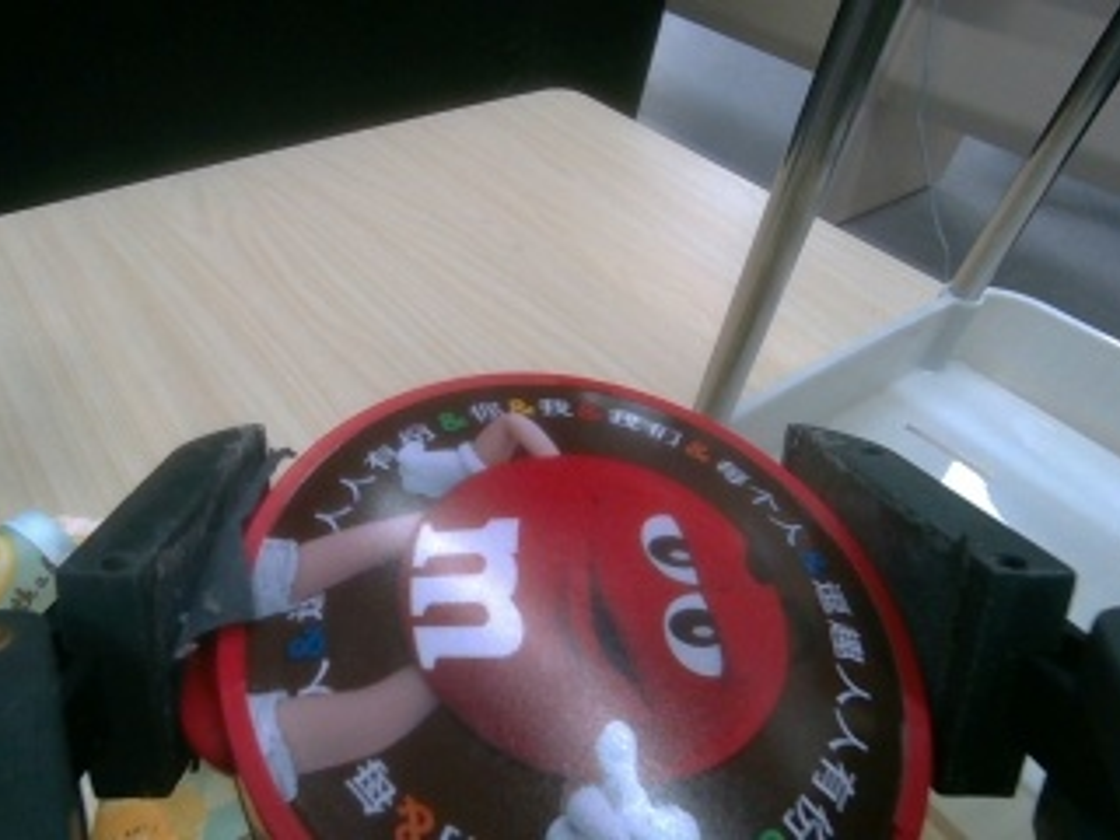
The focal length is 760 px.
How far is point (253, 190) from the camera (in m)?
0.486
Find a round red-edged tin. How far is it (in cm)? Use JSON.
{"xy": [610, 582], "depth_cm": 7.7}
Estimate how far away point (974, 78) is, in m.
1.241
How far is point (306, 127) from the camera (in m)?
1.038
